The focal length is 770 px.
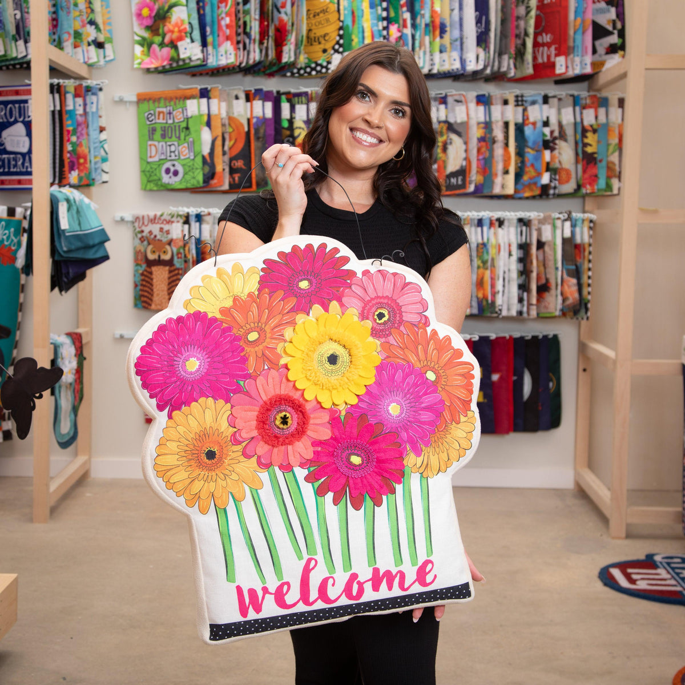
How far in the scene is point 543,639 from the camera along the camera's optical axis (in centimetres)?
240

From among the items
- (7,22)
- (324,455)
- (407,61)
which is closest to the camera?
(324,455)

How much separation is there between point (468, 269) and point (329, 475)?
497 mm

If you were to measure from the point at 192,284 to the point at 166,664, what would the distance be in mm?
1505

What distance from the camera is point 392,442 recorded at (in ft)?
4.02

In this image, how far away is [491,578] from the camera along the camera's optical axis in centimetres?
281

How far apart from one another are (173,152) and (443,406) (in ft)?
8.96

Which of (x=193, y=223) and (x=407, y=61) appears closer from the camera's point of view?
(x=407, y=61)

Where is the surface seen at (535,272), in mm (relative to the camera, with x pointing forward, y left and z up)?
(3510, -882, 322)

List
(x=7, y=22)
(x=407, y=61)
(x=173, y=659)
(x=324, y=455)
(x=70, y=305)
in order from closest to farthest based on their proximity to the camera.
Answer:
(x=324, y=455)
(x=407, y=61)
(x=173, y=659)
(x=7, y=22)
(x=70, y=305)

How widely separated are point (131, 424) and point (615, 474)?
2.37 meters

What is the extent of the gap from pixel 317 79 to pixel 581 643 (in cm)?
274

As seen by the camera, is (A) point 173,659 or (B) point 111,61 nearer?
(A) point 173,659

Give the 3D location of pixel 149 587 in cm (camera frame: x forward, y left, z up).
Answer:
(270, 68, -86)

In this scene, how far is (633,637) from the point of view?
241cm

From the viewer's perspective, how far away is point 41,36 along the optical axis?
9.88 ft

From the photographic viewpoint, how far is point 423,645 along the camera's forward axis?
4.27ft

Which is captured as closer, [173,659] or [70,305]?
[173,659]

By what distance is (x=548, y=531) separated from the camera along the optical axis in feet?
10.9

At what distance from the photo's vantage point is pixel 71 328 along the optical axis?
396cm

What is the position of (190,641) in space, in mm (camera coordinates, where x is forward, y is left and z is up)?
(2381, 469, -925)

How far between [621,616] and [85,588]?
183cm

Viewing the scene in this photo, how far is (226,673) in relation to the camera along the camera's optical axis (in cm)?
221
